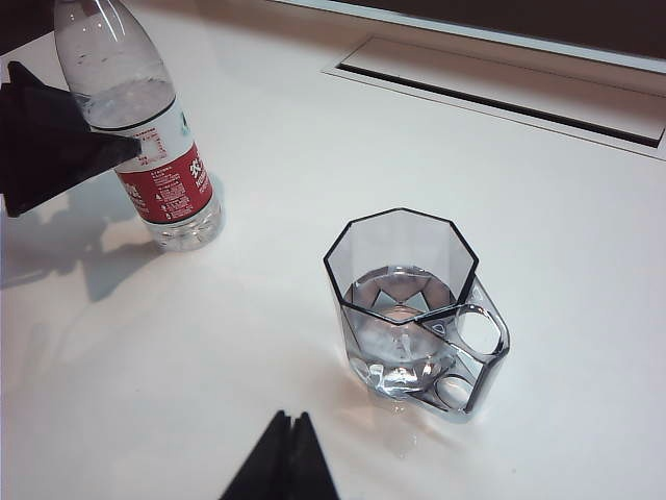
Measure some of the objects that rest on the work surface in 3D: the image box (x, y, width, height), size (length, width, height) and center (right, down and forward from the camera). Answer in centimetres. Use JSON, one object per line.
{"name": "clear plastic mug", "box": [324, 208, 185, 207], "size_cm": [10.2, 8.6, 10.3], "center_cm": [5.3, 4.3, 28.5]}

